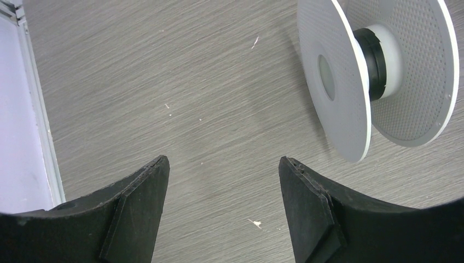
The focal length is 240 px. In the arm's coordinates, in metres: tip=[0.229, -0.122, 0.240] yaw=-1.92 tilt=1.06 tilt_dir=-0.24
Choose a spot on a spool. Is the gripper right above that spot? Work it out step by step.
Spool: at (381, 56)
Where the gripper would land: (257, 169)
Offset right in the picture ~ 0.132 m
Offset up in the picture ~ 0.101 m
Picture right, in the arm's axes = (cos(yaw), sin(yaw)) = (cos(-1.92), sin(-1.92)) = (-0.342, -0.940)
Picture up, in the arm's axes = (-sin(yaw), cos(yaw)) = (0.940, -0.342)
Move = offset right * picture right + offset up * picture up = 0.132 * (-0.342, -0.940) + 0.101 * (0.940, -0.342) = (0.050, -0.159) m
New position = tip + move = (0.229, -0.122) + (0.050, -0.159) = (0.279, -0.281) m
Length of the move = sqrt(0.050**2 + (-0.159)**2) = 0.167 m
Lined up (within 0.02 m)? 0.167 >= 0.02, so no
